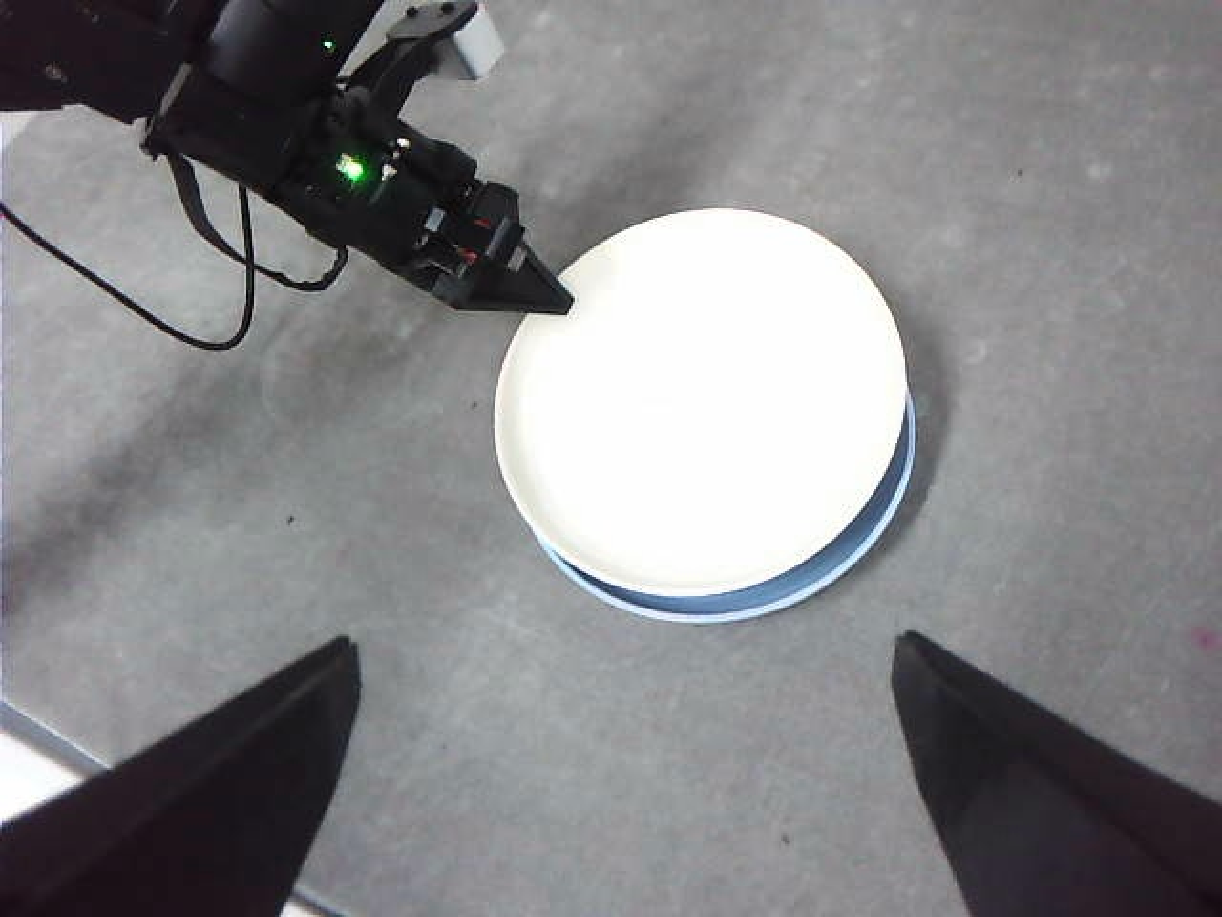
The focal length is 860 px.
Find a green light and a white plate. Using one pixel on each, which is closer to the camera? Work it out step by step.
Green light: pixel (350, 167), depth: about 37.1 cm
White plate: pixel (697, 425), depth: about 43.1 cm
Depths: 37.1 < 43.1
Closer: green light
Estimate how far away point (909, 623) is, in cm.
38.7
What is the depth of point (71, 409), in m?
0.565
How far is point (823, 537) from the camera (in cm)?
38.1
